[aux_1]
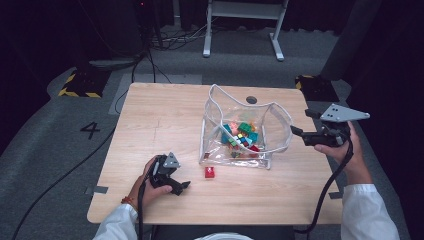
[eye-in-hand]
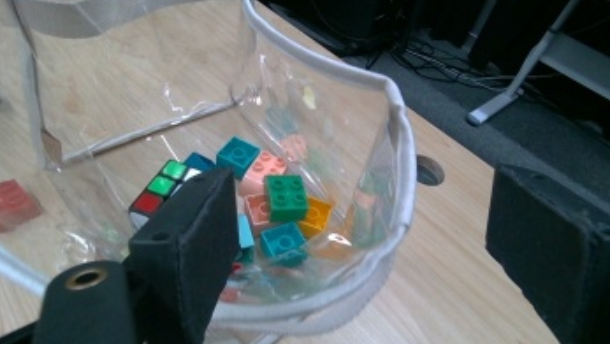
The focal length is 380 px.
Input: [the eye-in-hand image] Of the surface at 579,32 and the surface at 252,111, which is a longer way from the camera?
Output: surface at 579,32
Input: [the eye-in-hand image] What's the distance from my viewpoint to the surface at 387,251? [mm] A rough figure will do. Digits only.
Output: 150
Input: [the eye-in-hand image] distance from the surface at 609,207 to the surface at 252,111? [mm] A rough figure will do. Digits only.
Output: 1688
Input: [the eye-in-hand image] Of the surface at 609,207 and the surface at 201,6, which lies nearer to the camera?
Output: surface at 201,6
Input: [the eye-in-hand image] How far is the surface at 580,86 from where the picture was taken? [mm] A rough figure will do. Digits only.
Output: 1847
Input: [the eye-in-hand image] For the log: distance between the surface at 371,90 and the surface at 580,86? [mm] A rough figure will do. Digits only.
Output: 2187
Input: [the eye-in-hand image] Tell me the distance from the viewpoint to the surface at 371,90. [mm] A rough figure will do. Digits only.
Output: 194
